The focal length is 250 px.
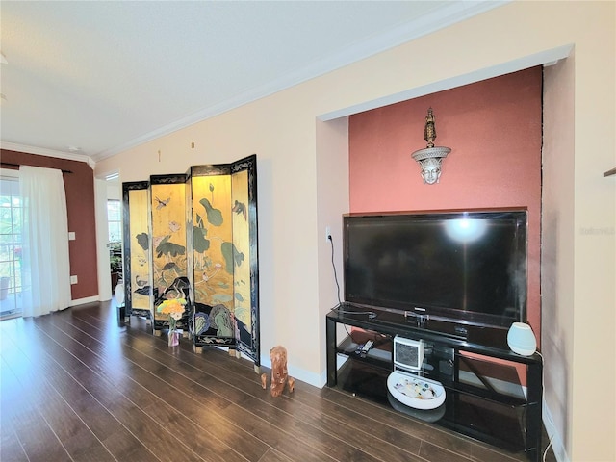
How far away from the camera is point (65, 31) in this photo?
1.57m

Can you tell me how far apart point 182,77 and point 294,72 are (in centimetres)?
94

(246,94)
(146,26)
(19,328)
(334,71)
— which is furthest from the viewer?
(19,328)

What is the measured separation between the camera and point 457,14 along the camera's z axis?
1429 millimetres

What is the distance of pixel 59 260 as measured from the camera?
399cm

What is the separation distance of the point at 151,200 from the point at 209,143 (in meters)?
1.10

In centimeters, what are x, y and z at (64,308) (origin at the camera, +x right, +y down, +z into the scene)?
(-398, 126, 407)

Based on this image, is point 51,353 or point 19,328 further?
point 19,328

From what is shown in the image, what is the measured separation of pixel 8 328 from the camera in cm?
331

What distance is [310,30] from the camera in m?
1.60

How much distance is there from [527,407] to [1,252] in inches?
243

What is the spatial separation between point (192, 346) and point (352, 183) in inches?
99.1

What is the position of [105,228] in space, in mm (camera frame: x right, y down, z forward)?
(-3778, -45, 4656)

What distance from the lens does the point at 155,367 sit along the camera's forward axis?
2.39 meters

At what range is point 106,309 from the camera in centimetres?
416

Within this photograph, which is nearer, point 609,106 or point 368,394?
point 609,106

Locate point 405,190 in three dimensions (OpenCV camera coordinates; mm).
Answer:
(862, -361, 2203)

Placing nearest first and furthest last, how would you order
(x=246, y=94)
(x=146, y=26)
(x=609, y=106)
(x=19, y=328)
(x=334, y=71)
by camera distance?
(x=609, y=106), (x=146, y=26), (x=334, y=71), (x=246, y=94), (x=19, y=328)

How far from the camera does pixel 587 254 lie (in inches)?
47.5

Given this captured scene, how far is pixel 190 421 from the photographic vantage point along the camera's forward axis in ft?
5.69

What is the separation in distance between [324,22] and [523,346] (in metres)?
2.23

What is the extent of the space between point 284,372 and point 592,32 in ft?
8.90

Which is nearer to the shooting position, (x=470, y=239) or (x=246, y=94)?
(x=470, y=239)
